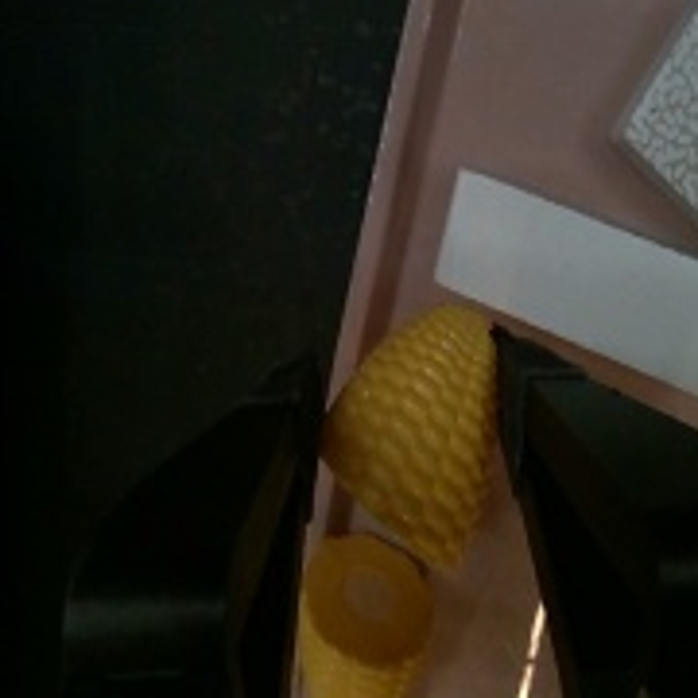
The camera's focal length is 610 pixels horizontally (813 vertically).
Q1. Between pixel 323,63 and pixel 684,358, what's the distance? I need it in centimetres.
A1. Roughly 12.2 centimetres.

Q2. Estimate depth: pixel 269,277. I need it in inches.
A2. Roughly 8.0 inches.

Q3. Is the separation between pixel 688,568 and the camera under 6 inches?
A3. Yes.

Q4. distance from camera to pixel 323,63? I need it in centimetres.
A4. Roughly 18.8 centimetres.

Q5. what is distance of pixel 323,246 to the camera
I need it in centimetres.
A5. Roughly 19.7 centimetres.

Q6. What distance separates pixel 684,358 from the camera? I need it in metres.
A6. Roughly 0.156 metres.

